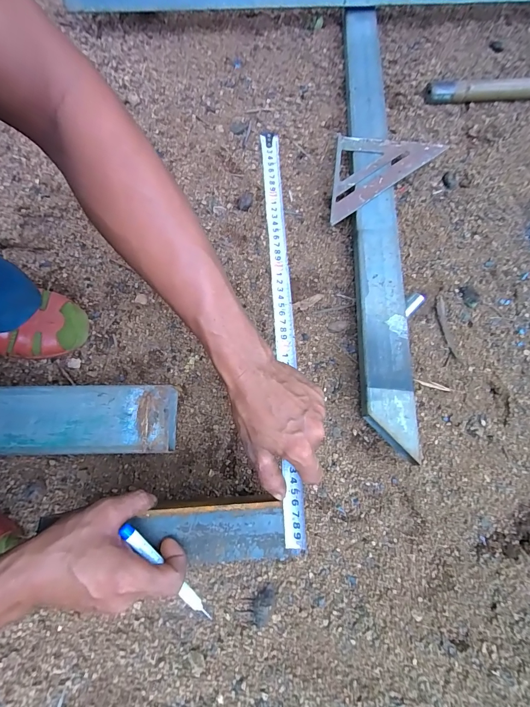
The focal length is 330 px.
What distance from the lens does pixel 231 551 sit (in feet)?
1.021

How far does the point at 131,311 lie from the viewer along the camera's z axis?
0.480 metres

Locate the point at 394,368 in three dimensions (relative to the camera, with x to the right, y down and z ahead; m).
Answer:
(0.167, 0.019, 0.428)

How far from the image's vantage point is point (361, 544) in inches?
16.14

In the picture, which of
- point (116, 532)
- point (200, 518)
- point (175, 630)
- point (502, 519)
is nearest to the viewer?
point (116, 532)

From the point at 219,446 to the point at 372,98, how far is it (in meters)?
0.653

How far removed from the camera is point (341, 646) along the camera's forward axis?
37.6 centimetres

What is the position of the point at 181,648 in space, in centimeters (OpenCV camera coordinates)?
(-9.2, 32.7, 36.7)

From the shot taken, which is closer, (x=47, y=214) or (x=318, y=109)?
(x=47, y=214)

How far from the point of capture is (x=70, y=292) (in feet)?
1.582

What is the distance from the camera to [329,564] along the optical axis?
1.316 feet

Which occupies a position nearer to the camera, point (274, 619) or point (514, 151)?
point (274, 619)

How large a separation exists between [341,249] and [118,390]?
39.0 cm

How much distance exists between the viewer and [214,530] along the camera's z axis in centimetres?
31.7

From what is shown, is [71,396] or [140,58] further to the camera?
[140,58]

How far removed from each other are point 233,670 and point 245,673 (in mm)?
14

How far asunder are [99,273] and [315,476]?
1.371ft

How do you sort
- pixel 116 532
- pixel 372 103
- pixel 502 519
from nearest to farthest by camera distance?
1. pixel 116 532
2. pixel 502 519
3. pixel 372 103

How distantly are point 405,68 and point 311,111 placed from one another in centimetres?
24.3

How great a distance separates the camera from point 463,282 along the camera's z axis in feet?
1.704

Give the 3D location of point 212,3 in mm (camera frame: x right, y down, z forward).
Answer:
(-98, -648, 614)

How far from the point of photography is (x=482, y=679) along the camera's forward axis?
37.1 cm

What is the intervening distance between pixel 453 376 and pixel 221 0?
78.0 cm
